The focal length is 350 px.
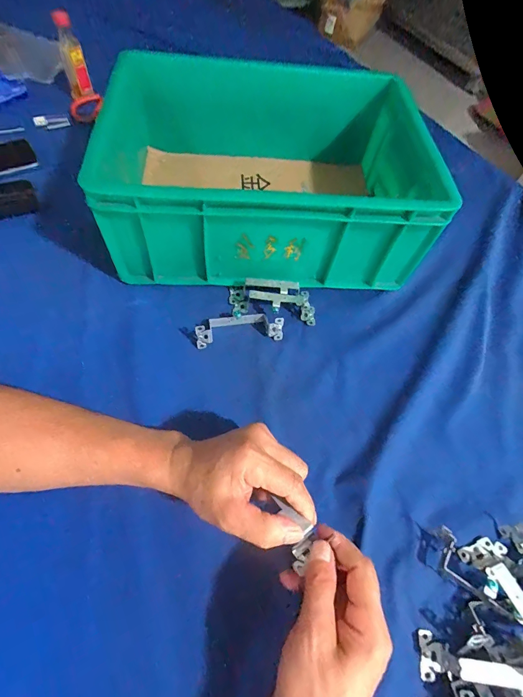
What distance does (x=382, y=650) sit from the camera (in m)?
0.236

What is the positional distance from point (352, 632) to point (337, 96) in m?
0.707

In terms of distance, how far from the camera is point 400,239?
16.63 inches

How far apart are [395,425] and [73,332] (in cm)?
41.3

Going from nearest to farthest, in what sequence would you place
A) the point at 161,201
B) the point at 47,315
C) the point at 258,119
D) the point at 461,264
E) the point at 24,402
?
the point at 24,402 < the point at 161,201 < the point at 47,315 < the point at 461,264 < the point at 258,119

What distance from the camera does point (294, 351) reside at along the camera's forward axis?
1.455 feet

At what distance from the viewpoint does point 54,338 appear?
0.463 metres

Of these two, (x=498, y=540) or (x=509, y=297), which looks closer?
(x=498, y=540)

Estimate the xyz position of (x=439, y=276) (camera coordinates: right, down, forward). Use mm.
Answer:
(263, -106, 521)

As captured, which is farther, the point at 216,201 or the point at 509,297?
the point at 509,297

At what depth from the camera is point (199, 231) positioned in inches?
15.75

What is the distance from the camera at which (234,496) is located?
27.4 cm

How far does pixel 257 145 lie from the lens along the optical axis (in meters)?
0.655

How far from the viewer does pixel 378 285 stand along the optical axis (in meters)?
0.491

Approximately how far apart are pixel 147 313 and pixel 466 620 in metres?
0.455

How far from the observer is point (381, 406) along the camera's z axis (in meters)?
0.406

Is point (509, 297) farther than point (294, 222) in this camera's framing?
Yes

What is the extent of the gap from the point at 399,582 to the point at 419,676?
65 millimetres

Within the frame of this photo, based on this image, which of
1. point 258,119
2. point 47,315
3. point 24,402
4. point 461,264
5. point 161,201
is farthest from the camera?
point 258,119

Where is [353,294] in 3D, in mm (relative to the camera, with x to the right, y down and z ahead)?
(129, -75, 493)

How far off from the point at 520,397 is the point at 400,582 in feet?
0.885

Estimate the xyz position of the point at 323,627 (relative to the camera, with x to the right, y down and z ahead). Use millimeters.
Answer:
(43, 192, 242)

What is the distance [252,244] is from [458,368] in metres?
0.298
